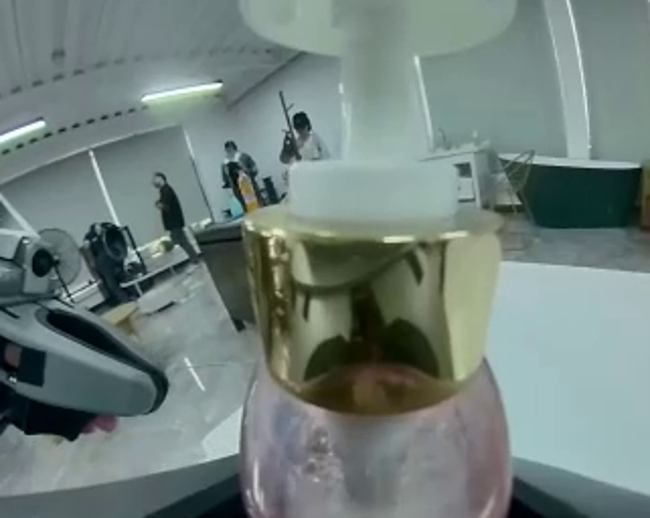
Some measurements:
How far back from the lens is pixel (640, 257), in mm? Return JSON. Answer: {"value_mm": 1434}
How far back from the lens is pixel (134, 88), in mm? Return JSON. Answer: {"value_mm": 3767}
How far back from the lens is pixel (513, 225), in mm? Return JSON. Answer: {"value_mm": 2675}
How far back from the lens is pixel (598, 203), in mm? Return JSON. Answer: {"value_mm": 1986}
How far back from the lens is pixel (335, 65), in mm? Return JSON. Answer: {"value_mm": 3920}
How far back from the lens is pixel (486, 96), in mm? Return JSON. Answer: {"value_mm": 2952}
